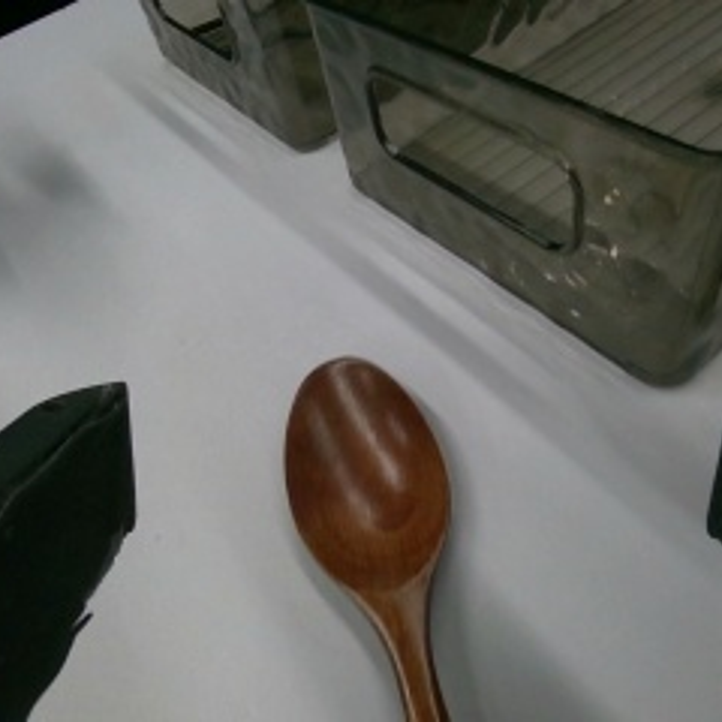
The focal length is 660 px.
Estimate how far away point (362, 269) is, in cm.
23.2
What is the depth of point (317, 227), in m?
0.252
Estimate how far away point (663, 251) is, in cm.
14.6
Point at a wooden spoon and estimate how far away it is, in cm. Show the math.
Pixel: (365, 476)
Endpoints: (305, 539), (443, 539)
Span in the image = 443 - 305 = 138 px
Real span ≈ 3.4 cm
Depth = focal length × real span / span in the image = 660 × 3.4 / 138 = 16.3 cm
